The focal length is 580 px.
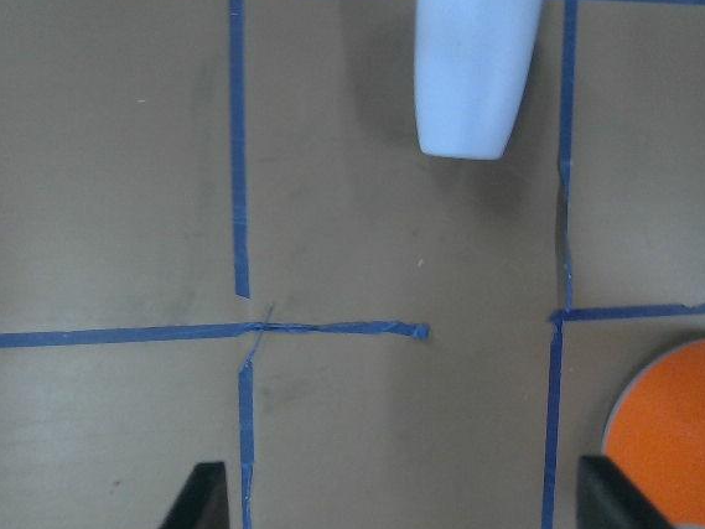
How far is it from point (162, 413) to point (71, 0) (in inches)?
11.05

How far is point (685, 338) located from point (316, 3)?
0.380 metres

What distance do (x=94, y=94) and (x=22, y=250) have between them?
4.48 inches

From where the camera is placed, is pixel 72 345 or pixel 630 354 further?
pixel 630 354

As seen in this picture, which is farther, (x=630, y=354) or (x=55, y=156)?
(x=630, y=354)

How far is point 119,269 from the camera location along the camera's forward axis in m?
0.392

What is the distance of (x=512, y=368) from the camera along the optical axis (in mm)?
441

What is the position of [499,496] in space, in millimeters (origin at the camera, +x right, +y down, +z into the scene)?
(117, 183, 454)

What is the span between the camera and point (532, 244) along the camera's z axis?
1.408 feet

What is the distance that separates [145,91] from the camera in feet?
1.241

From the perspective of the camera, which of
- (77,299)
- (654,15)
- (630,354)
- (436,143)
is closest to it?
(436,143)

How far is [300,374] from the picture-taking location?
1.375ft

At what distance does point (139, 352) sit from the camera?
402 millimetres

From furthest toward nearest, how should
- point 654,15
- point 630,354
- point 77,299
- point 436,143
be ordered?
point 630,354 > point 654,15 > point 77,299 > point 436,143

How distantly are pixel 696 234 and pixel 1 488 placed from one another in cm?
54.7

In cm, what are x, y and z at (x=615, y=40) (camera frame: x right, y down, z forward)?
(19.0, -16.3, 41.6)

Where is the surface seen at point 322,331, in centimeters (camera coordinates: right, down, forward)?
(-2.2, 4.8, 41.7)

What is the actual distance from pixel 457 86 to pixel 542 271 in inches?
6.42

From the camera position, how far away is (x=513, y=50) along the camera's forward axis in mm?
344

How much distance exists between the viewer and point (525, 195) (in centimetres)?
42.3

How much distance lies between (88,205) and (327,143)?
16.5cm

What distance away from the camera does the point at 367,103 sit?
399 millimetres
